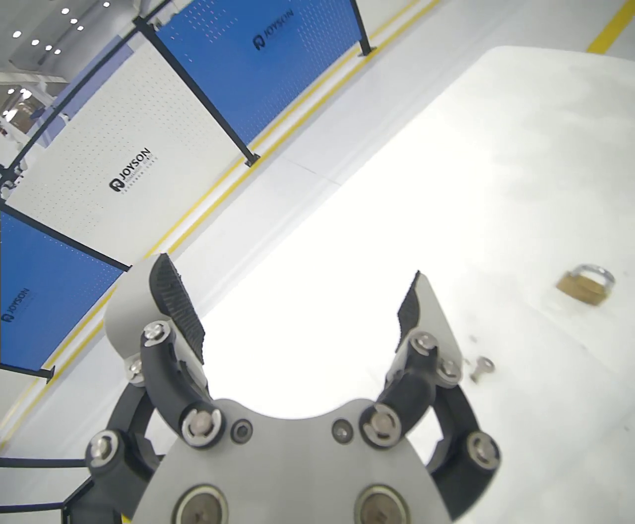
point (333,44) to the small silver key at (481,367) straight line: 2.6 metres
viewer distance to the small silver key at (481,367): 0.3 metres
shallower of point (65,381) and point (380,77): Point (380,77)
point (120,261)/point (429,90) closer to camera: Point (429,90)
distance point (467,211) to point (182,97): 2.0 metres
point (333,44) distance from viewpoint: 1.9 metres
